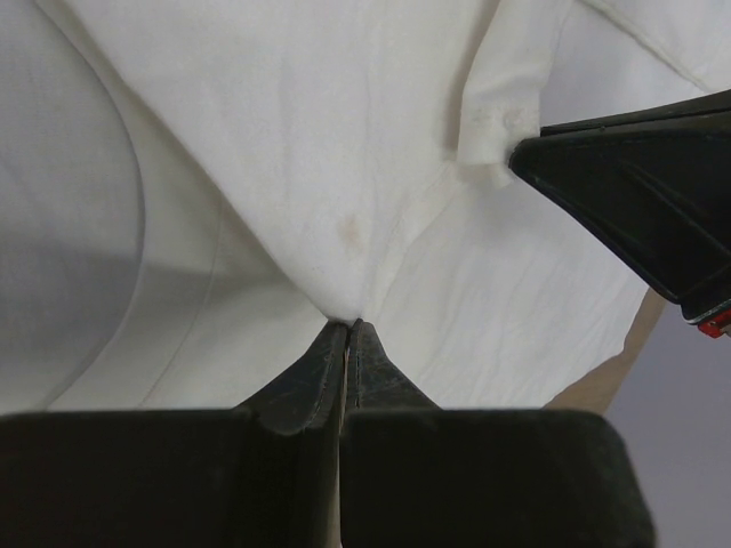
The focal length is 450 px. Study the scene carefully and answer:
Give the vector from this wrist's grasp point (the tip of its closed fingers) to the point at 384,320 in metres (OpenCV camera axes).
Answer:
(0.013, 0.002, 0.059)

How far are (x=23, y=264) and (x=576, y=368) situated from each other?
0.480 meters

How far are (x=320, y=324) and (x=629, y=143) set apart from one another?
0.417ft

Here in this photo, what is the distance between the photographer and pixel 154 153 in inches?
4.46

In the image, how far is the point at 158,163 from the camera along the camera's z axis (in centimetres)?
11.5

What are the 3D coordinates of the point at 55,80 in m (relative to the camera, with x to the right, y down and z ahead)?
(-0.067, -0.043, 0.095)

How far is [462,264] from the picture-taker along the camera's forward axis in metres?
0.234

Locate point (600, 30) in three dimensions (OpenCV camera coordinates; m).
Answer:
(0.119, -0.129, 0.227)

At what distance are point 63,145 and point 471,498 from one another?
113 mm

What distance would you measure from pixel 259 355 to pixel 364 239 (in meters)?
0.058

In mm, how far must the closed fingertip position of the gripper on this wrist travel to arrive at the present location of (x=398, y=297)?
63

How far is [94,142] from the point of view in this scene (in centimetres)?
10.4

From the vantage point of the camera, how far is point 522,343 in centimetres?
33.7

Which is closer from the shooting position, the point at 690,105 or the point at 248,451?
the point at 248,451

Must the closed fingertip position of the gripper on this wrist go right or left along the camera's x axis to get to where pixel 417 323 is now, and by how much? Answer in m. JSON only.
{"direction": "right", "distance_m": 0.031}

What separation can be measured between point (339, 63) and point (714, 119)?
0.117 m

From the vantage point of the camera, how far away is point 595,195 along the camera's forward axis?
6.24 inches

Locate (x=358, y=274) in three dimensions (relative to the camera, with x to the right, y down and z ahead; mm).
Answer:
(-4, -2, 154)

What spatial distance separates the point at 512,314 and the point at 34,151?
272 mm

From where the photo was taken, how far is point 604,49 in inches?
9.36

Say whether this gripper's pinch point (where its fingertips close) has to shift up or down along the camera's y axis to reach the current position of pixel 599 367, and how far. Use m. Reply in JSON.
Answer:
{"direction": "down", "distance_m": 0.091}

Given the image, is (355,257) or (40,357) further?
(355,257)

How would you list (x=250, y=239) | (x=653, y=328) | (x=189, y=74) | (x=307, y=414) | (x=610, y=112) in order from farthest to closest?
(x=653, y=328), (x=610, y=112), (x=250, y=239), (x=189, y=74), (x=307, y=414)

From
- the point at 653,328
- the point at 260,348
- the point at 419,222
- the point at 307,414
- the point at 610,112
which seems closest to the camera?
the point at 307,414

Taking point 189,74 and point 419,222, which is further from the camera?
point 419,222

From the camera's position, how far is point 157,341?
0.136 m

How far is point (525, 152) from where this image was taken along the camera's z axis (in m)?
0.162
